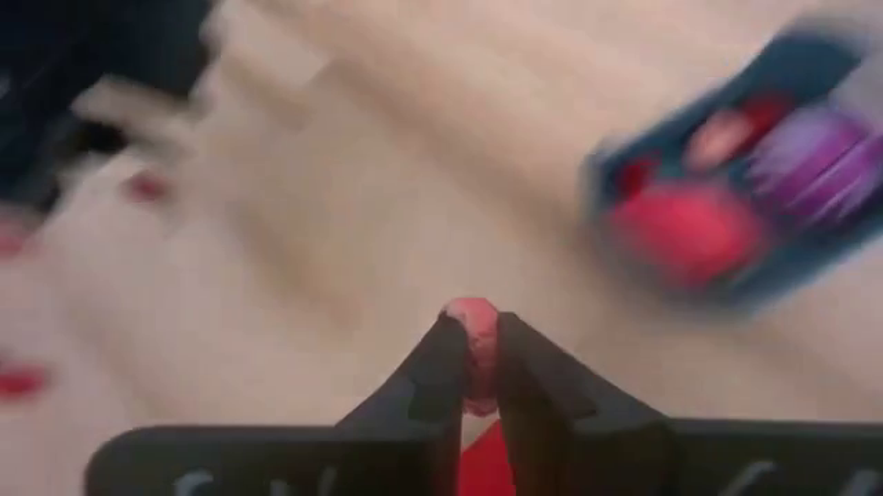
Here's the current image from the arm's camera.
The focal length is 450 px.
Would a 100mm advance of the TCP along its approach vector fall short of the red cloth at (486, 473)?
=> no
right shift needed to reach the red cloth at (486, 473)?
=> yes
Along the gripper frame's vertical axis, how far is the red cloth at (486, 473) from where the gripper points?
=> 126mm down
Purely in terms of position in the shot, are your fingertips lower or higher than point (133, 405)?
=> higher
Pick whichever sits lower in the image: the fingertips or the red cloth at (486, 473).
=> the red cloth at (486, 473)
